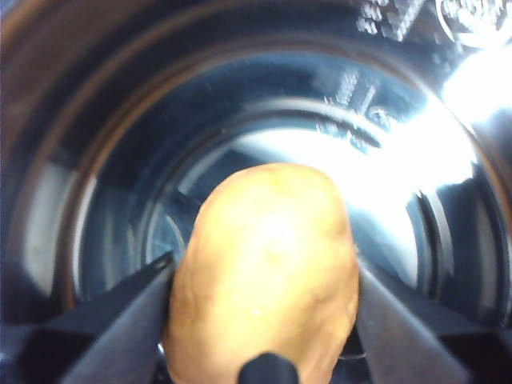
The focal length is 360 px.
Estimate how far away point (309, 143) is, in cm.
17.4
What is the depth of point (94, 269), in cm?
14.8
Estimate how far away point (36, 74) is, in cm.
11.8
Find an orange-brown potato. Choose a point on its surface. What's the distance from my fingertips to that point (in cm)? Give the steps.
Where the fingertips would meet: at (262, 260), depth ≈ 13.4 cm
Orange-brown potato: at (265, 208), depth ≈ 10.1 cm
Forward = object depth − fingertip depth = 10.1 − 13.4 = -3.3 cm
Right of the fingertips ≈ 0.1 cm
Down from the fingertips ≈ -2.1 cm
Distance = √(forward² + right² + down²) = √((-3.3)² + 0.1² + (-2.1)²) = 3.9 cm
